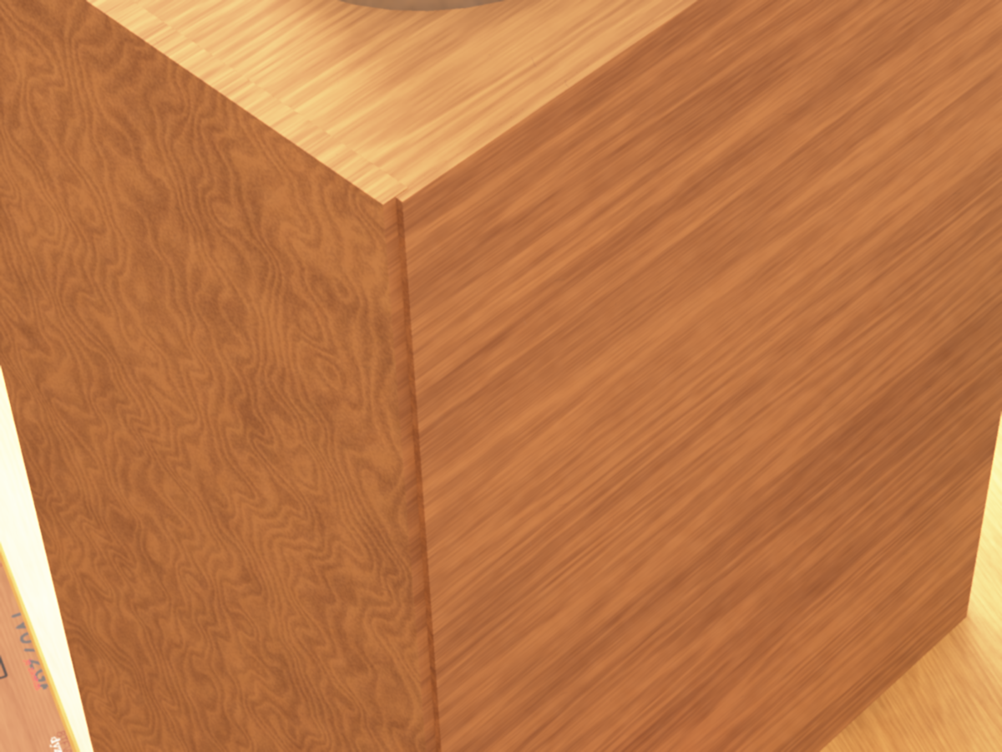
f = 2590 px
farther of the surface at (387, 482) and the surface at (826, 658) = surface at (826, 658)
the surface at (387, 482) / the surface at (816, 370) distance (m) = 0.3
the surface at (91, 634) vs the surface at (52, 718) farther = surface at (52, 718)
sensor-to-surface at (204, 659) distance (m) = 1.3
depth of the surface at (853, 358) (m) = 1.2
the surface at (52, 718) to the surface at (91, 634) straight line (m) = 1.1
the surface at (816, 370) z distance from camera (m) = 1.2
